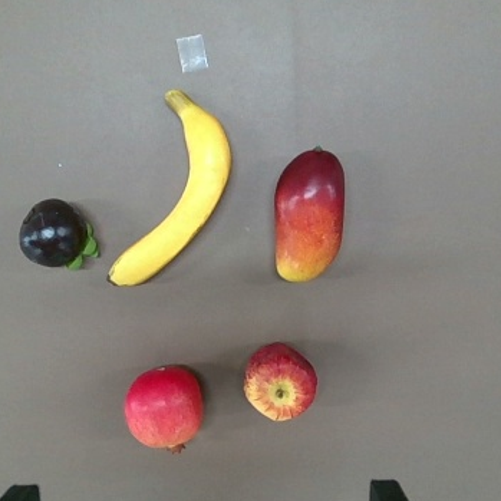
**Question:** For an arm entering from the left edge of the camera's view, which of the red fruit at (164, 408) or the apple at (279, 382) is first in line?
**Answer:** the red fruit

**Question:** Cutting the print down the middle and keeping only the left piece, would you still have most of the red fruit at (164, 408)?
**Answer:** yes

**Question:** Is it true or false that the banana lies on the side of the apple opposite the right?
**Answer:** true

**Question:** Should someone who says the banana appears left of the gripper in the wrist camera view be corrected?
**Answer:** no

